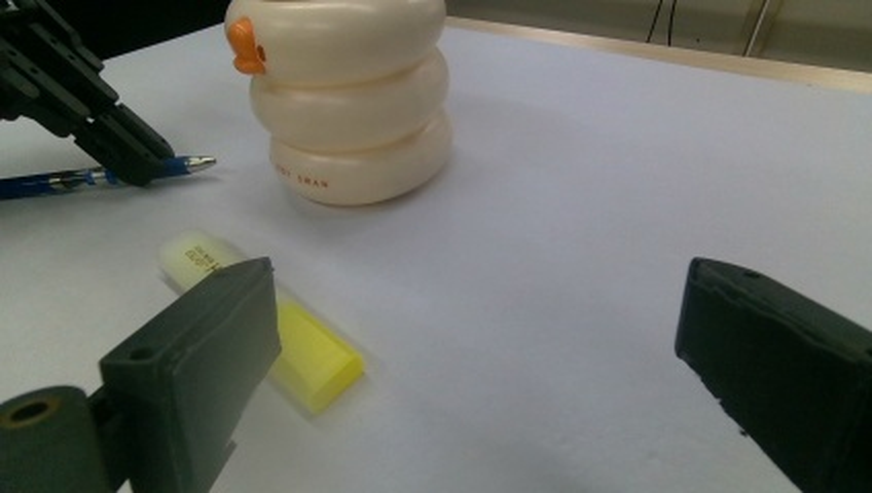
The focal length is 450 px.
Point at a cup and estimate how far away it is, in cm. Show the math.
Pixel: (350, 93)
Edge pixels: (251, 102), (443, 102)
Size in pixels = 443 − 251 = 192 px
Actual size ≈ 9.0 cm
Distance from the camera = focal length × actual size ÷ size in pixels = 450 × 9.0 ÷ 192 = 21.1 cm
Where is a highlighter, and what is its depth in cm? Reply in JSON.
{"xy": [299, 344], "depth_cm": 15.5}
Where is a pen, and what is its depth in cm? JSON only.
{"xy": [62, 179], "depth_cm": 25.8}
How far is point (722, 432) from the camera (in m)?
0.135
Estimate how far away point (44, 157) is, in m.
0.308
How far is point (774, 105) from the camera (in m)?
0.286
